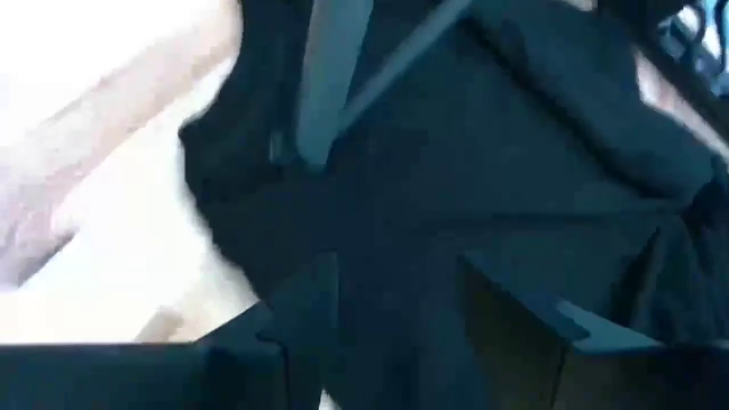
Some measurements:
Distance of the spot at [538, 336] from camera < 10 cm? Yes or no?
yes
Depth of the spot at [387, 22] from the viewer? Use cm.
23.7 cm
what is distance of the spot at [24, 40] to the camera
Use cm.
16.1 cm
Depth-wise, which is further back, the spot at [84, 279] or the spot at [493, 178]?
the spot at [493, 178]
